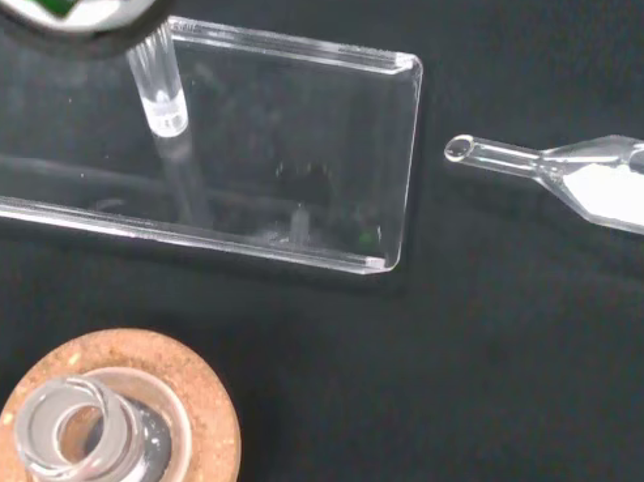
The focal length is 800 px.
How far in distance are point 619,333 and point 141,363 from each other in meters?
0.179

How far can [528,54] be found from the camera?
1.131 feet

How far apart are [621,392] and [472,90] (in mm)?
133

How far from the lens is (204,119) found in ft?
1.064

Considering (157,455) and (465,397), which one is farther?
(465,397)

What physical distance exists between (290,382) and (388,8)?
167 millimetres

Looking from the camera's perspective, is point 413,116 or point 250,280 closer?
point 250,280

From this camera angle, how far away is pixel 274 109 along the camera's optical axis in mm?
328

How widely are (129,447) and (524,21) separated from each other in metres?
0.244

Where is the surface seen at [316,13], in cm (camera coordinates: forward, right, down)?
(34.4, -0.2, -9.9)

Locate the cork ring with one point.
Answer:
(115, 442)

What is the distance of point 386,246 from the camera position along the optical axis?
1.027 feet

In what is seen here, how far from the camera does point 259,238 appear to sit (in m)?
0.311

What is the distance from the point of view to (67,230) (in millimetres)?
307

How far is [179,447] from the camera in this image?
0.253 meters

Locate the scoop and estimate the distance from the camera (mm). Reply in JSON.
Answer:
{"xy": [610, 180], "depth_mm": 314}

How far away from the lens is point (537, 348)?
30.6cm

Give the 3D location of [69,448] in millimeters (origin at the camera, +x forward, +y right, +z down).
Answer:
(210, -66, 55)
